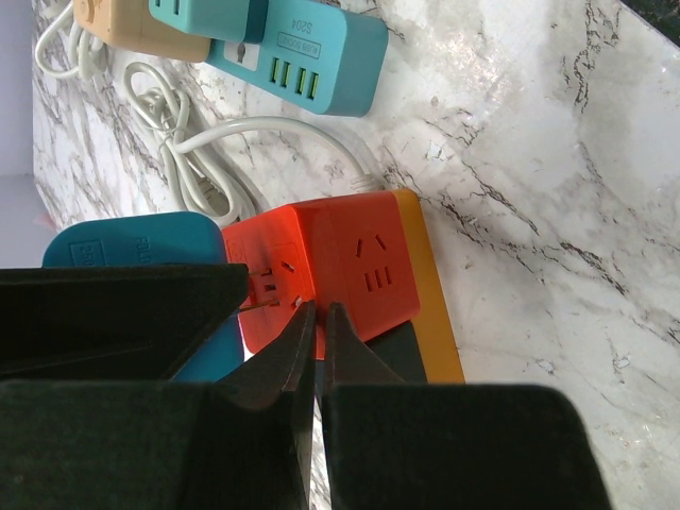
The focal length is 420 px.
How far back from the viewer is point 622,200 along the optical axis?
0.157 metres

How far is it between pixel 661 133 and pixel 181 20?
0.207 meters

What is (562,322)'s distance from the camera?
0.599 ft

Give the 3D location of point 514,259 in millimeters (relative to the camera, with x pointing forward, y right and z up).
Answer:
(191, 79, 0)

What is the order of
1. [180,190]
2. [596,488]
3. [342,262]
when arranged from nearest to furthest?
[596,488] → [342,262] → [180,190]

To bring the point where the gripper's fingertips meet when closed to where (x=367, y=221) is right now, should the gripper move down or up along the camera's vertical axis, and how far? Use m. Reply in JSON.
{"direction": "up", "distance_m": 0.034}

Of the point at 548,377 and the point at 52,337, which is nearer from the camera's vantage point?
the point at 52,337

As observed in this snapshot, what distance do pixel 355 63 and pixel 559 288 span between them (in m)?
0.141

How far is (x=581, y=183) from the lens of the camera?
165mm

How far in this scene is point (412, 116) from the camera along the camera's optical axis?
8.24 inches

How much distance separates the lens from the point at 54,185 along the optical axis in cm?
68.2

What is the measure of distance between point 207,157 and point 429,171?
180 millimetres

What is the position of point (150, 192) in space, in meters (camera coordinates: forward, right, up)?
(0.436, -0.203, 0.071)

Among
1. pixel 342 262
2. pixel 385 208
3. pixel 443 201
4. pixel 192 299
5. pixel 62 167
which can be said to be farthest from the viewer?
pixel 62 167

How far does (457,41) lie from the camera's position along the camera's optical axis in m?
0.186

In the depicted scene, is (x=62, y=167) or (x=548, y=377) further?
(x=62, y=167)

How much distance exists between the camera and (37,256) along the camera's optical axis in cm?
70.8

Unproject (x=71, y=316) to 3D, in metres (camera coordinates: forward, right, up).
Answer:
(0.115, -0.076, -0.016)

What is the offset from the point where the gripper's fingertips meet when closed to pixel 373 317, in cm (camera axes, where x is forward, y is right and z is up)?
(1.7, 1.9, -0.4)

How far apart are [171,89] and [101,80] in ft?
0.586

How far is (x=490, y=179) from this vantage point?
0.190 m

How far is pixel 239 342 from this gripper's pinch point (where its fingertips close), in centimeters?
3.4

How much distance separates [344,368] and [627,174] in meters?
0.137

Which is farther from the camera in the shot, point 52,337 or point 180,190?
point 180,190

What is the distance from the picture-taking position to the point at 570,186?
0.168 meters

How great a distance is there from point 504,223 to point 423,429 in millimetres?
175

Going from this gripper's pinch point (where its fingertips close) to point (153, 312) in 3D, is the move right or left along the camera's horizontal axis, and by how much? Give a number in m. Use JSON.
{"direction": "left", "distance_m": 0.052}
